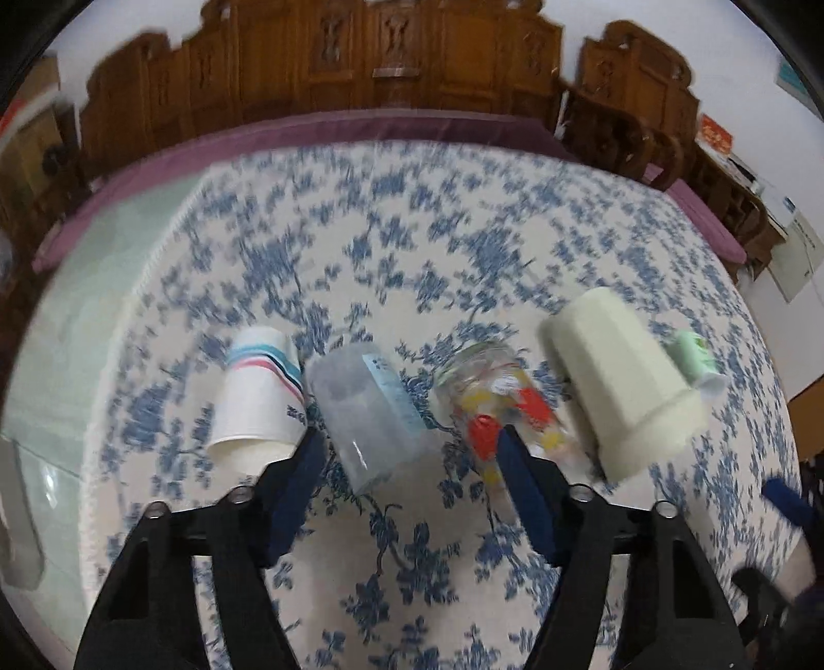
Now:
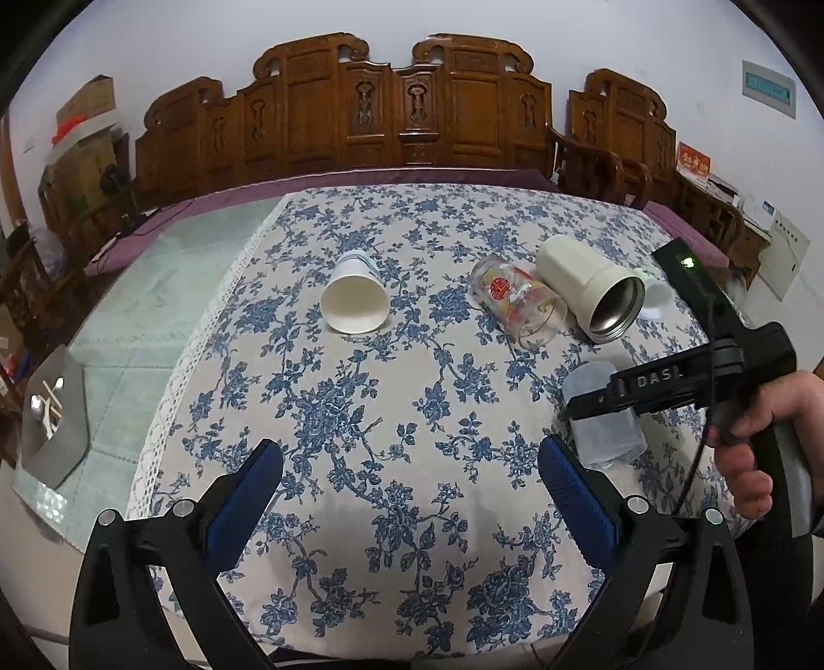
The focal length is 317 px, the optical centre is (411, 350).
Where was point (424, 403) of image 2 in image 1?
[355, 603]
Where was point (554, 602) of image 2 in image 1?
out of view
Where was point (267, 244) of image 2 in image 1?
[165, 264]
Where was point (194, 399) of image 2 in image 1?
[106, 541]
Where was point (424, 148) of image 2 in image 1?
[402, 88]
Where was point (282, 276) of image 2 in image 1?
[172, 338]
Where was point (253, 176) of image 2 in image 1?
[201, 131]
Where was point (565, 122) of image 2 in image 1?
[576, 70]
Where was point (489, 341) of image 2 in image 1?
[457, 498]
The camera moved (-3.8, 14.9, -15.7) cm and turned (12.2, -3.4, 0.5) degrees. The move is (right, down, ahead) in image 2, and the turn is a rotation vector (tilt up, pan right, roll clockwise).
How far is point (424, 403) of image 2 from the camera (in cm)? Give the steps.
In image 1: (355, 603)
Lens distortion: too large to triangulate
Estimated depth ≈ 27.6 cm
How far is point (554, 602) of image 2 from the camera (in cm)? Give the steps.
In image 1: out of view, so can't triangulate
Estimated depth ≈ 15.4 cm
